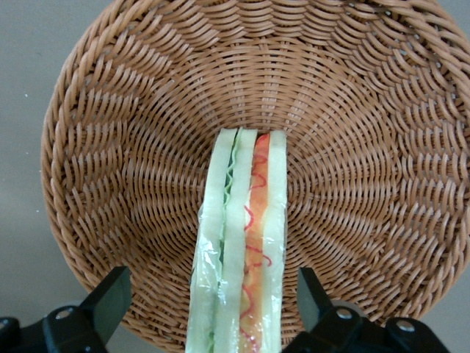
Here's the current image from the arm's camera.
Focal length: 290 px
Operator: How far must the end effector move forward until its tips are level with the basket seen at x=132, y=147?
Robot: 7.2 cm
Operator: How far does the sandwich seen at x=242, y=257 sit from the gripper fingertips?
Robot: 1.9 cm
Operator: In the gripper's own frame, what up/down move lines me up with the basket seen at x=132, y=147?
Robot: up 6.7 cm
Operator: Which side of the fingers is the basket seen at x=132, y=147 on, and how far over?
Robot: left 6.9 cm
